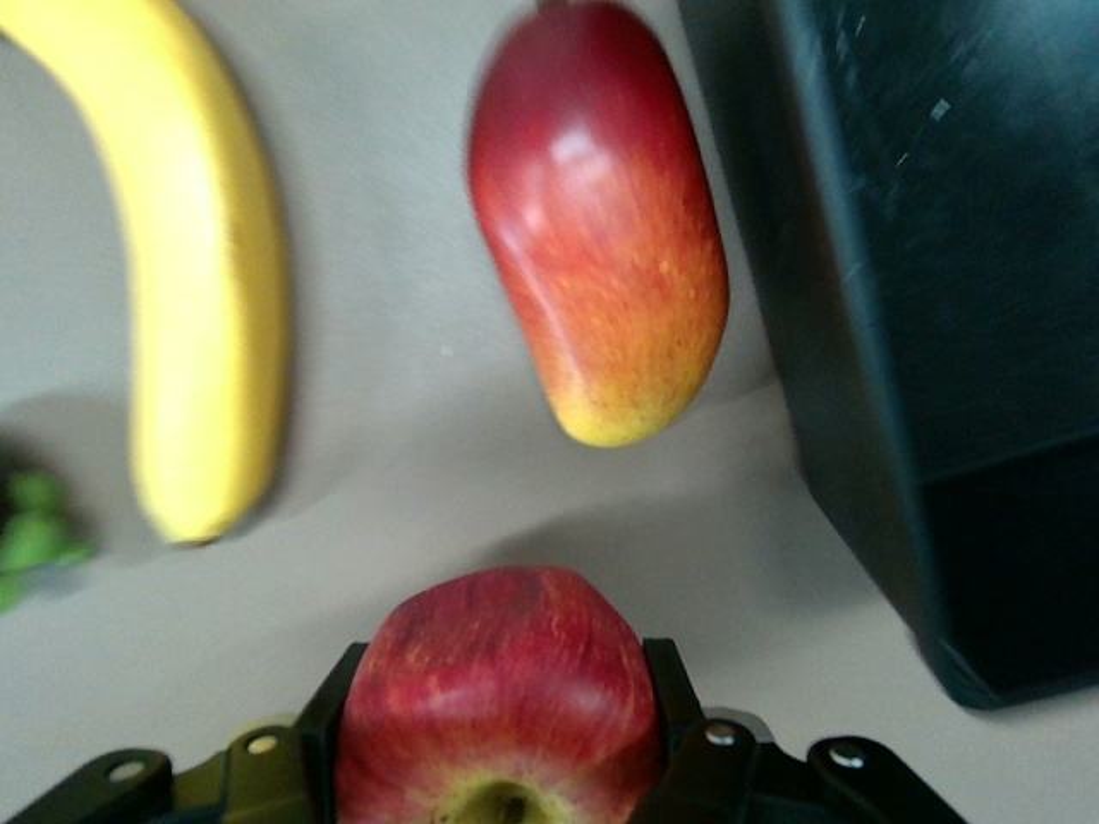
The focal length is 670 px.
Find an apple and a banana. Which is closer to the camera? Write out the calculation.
Apple: pixel (502, 704), depth: about 11.7 cm
Banana: pixel (162, 107), depth: about 18.0 cm
Comparison: 11.7 < 18.0
Closer: apple
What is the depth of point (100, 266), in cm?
22.2
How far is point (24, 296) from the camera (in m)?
0.224
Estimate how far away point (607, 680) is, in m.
0.124
